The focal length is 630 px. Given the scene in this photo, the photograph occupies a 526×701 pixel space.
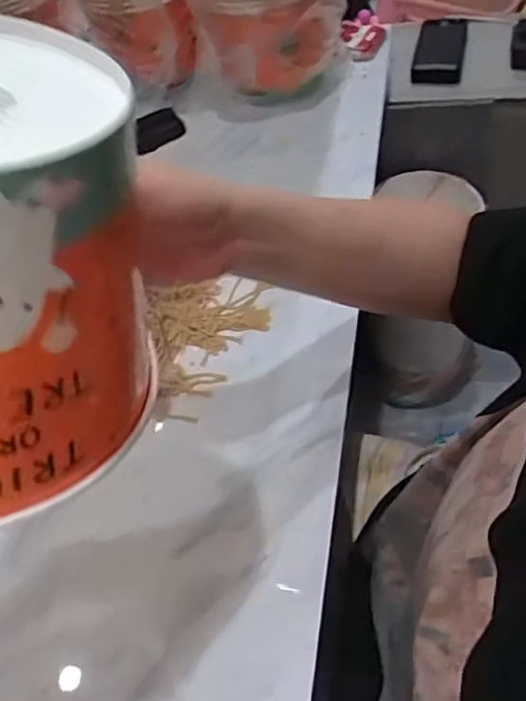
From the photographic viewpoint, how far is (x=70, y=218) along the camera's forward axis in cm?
18.1

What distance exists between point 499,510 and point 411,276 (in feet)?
0.593

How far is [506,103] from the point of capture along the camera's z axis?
85.6 cm

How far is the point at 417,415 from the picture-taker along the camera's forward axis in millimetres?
1193

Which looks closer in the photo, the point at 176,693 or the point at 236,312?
the point at 176,693

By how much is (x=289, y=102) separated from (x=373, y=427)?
644 mm

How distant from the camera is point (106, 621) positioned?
0.443 meters

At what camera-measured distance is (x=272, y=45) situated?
698mm

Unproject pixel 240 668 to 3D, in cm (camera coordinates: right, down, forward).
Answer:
(-1.5, 20.7, 42.7)

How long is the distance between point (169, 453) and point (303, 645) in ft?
0.560

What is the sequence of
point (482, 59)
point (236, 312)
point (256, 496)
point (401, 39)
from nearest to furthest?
1. point (256, 496)
2. point (236, 312)
3. point (482, 59)
4. point (401, 39)

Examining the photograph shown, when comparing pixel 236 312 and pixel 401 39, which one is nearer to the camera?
pixel 236 312

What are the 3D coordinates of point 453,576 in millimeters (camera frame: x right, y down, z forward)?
(100, 118, 340)

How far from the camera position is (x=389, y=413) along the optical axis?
3.895ft

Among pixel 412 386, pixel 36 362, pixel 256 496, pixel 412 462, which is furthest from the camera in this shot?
pixel 412 386

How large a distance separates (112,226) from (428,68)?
81.8cm

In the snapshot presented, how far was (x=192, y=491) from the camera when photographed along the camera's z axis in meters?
0.500

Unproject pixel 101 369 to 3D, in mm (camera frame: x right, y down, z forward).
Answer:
(-59, 7, 227)

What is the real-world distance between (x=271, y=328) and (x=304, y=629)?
0.250 meters

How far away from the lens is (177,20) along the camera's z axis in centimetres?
72.2

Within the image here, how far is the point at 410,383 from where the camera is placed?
113.8cm

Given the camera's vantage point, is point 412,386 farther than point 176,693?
Yes

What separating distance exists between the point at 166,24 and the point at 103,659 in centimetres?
66.8
